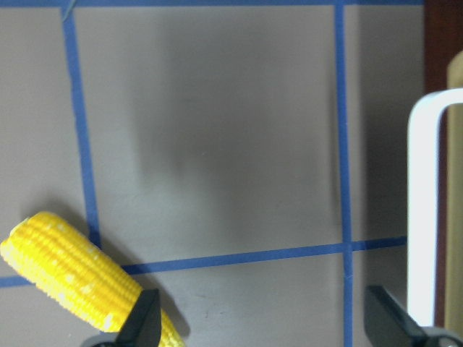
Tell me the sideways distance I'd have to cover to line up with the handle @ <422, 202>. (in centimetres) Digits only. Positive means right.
+8.9
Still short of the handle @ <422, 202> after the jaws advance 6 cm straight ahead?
No.
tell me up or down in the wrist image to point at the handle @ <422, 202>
up
